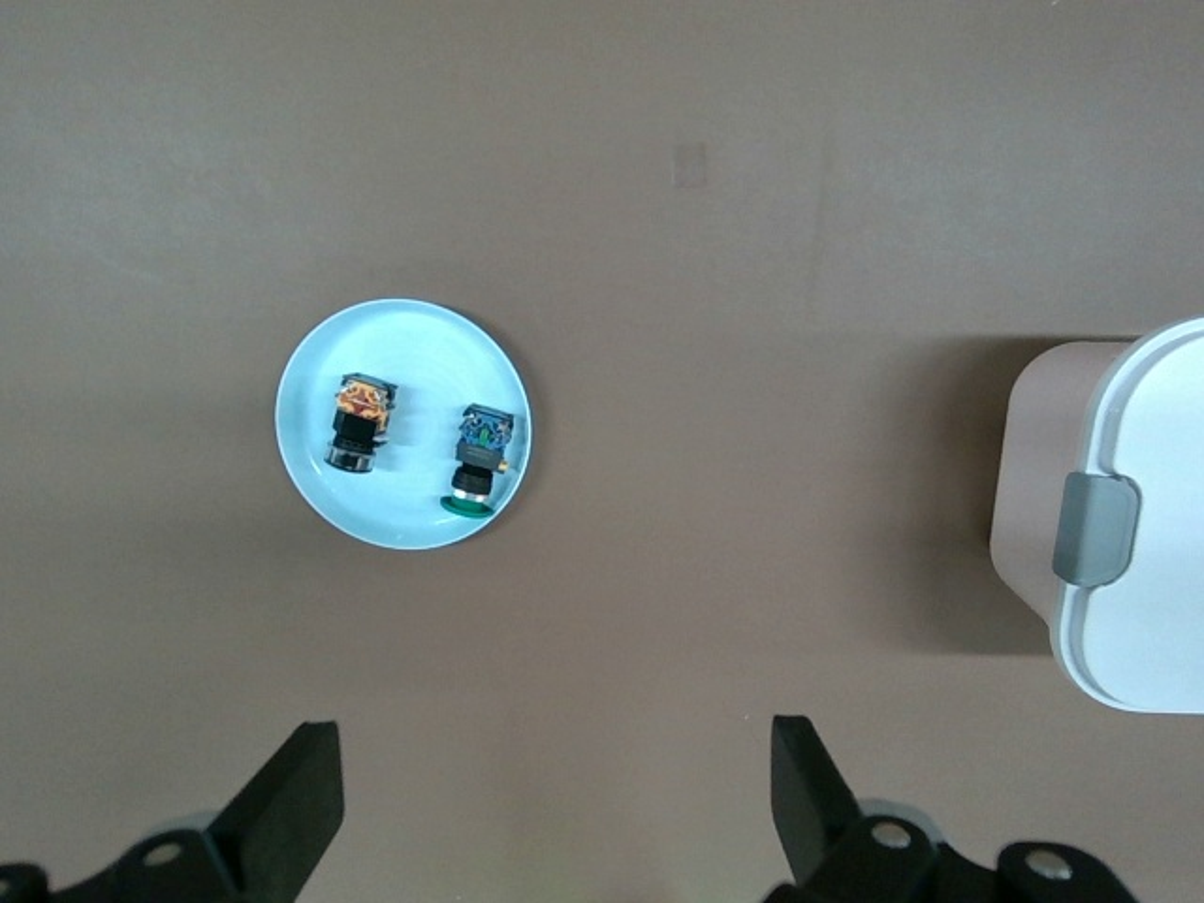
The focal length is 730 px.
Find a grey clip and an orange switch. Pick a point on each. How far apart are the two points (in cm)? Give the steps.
Grey clip: pixel (1097, 527), depth: about 40.8 cm
Orange switch: pixel (362, 420), depth: about 51.5 cm
Offset across the image: about 45.5 cm
Depth offset = 51.5 - 40.8 = 10.7 cm
Distance = sqrt(offset across the image^2 + depth offset^2) = sqrt(45.5^2 + 10.7^2) = 46.7 cm
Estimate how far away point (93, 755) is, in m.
0.61
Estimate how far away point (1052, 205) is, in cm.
51.6
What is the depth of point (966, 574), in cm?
57.7
